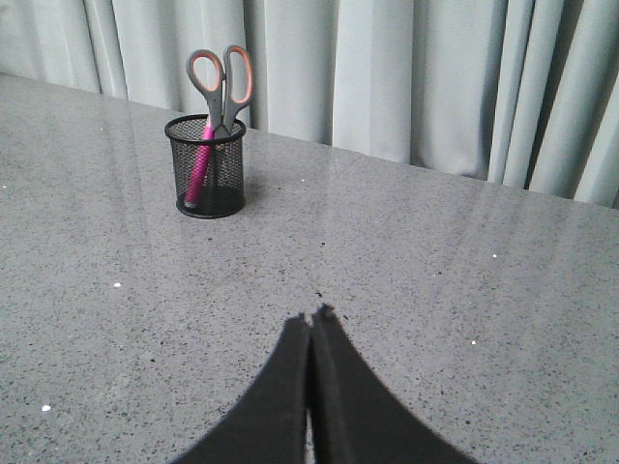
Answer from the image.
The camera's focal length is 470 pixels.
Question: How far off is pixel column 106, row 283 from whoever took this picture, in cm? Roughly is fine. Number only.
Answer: 44

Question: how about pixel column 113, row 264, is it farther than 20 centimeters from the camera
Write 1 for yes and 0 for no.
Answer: 1

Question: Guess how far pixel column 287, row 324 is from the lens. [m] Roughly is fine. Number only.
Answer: 0.11

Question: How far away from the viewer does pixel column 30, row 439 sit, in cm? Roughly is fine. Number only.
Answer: 30

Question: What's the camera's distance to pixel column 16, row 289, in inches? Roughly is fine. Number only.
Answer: 17

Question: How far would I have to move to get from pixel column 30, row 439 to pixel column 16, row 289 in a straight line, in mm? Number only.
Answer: 168

